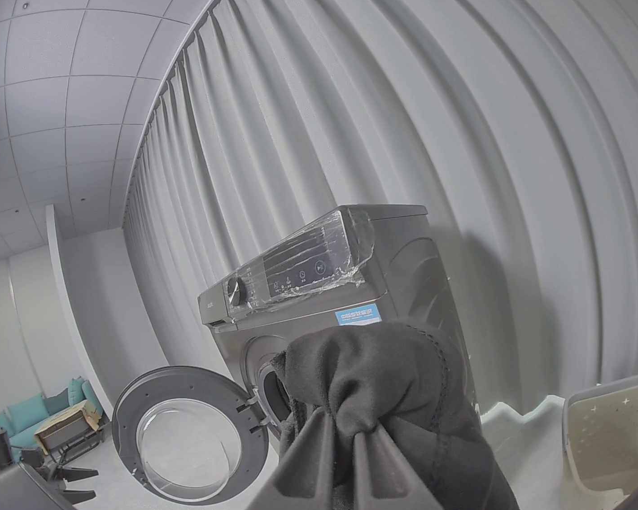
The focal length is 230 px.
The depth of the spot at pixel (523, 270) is 55.7 cm.
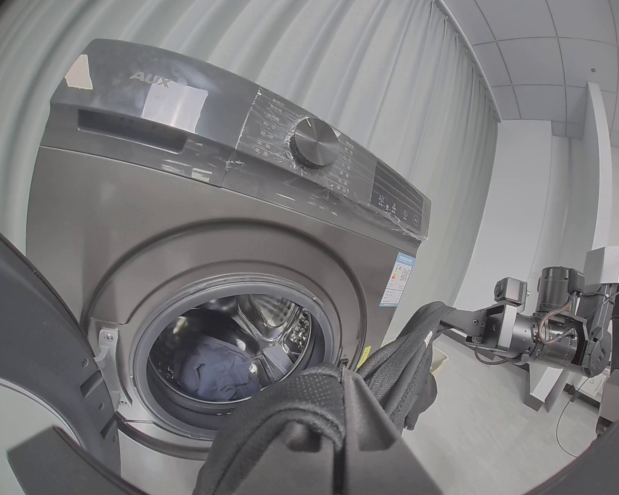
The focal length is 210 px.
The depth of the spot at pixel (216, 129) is 17.6 cm.
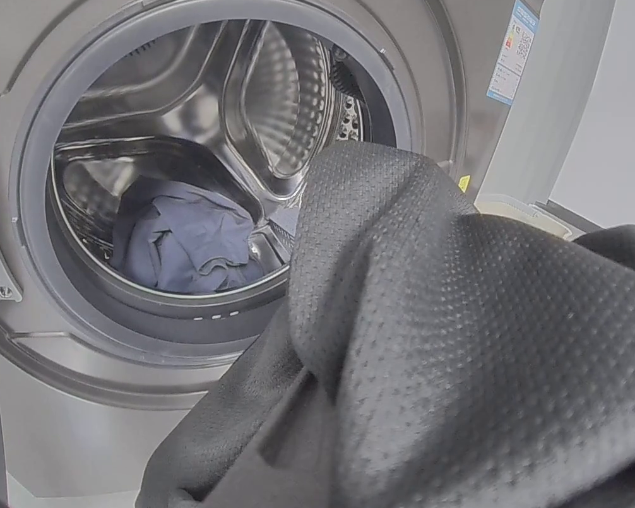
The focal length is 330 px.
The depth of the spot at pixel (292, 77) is 49.6 cm.
